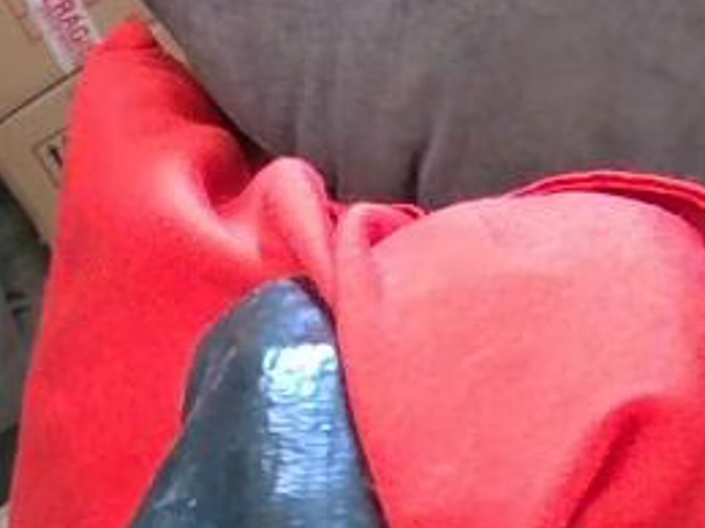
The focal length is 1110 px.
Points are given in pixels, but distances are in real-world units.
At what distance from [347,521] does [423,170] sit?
0.224 m

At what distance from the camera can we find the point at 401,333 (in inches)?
2.55

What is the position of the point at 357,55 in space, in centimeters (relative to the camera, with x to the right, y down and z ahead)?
(0.1, -5.1, 27.5)

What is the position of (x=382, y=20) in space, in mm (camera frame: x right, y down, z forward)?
(7, -59, 272)

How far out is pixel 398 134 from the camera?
0.902 ft

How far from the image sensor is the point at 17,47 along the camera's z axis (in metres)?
1.041

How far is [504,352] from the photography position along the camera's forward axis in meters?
0.062

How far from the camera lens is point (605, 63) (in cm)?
26.9

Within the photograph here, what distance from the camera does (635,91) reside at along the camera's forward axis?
270 millimetres

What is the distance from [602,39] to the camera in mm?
269

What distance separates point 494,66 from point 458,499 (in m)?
0.222

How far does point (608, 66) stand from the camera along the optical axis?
0.884 ft

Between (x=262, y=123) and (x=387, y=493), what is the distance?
245 mm

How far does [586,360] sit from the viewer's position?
61 mm

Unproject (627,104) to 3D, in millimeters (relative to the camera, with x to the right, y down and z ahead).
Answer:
(65, -38, 270)
